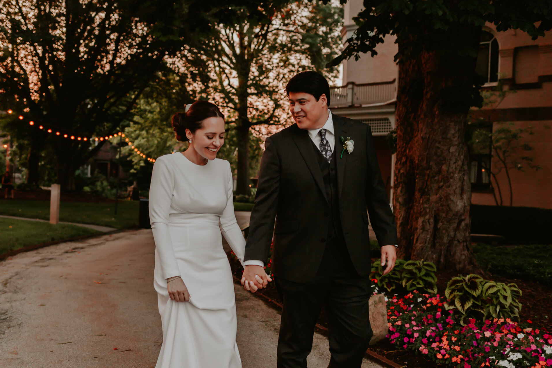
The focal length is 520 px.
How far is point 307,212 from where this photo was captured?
10.5 feet

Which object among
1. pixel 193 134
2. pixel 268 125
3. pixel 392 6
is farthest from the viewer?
pixel 268 125

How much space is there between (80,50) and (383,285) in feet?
72.1

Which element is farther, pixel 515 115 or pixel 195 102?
pixel 515 115

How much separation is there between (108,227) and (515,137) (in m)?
13.8

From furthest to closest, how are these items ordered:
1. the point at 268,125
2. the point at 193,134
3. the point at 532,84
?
the point at 268,125
the point at 532,84
the point at 193,134

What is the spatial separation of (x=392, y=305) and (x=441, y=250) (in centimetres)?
195

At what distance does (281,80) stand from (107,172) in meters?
35.1

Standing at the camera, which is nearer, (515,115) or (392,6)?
(392,6)

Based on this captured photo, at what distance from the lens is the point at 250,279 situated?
9.90ft

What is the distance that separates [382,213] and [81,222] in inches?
637

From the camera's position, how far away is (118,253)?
11645 mm

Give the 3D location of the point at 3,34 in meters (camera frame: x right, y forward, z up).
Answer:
(-10.89, 20.31, 5.96)

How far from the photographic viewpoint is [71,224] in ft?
53.4

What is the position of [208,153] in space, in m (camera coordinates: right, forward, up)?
(-0.42, 3.16, 0.19)

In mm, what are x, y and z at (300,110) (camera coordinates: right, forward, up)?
(154, 3211, 458)

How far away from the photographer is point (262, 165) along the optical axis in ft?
10.6

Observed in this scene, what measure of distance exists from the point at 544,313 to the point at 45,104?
2596 cm

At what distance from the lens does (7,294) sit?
714 centimetres

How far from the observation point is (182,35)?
20.7 m

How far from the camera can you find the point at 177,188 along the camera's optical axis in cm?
314

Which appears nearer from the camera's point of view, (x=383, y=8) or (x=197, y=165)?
(x=197, y=165)

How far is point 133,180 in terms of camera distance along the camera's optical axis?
50.2 metres
